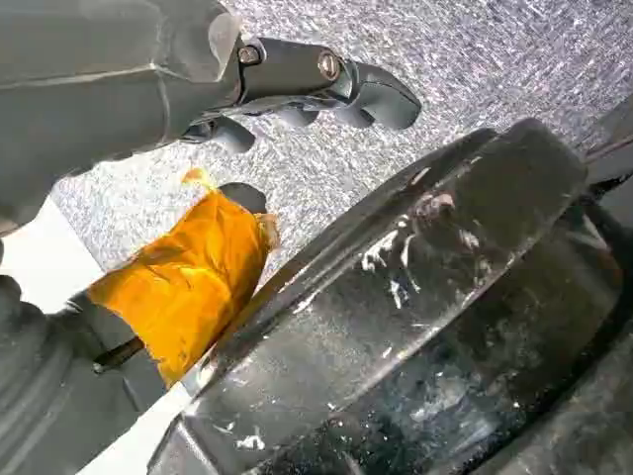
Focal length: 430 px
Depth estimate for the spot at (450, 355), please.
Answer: 64 mm
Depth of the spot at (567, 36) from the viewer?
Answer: 475 mm
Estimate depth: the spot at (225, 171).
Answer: 862 mm
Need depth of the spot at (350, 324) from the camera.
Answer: 64 mm
